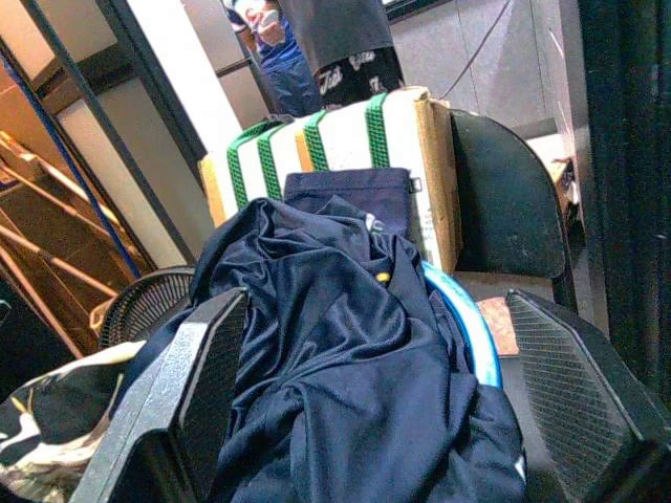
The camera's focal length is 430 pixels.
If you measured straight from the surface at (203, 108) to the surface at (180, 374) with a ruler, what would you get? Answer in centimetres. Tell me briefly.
Measured in 3D, the distance from the surface at (203, 108) to the surface at (180, 374) is 128.3 centimetres.

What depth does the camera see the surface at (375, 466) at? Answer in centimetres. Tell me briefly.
The camera is separated from the surface at (375, 466) by 17.6 centimetres.

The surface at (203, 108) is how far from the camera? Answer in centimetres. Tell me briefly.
The depth of the surface at (203, 108) is 123.3 centimetres.

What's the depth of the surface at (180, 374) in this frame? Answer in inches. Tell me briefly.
The surface at (180, 374) lies at roughly 3.0 inches from the camera.

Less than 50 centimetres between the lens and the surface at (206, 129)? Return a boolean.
false

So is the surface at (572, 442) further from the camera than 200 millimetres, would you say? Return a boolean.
false

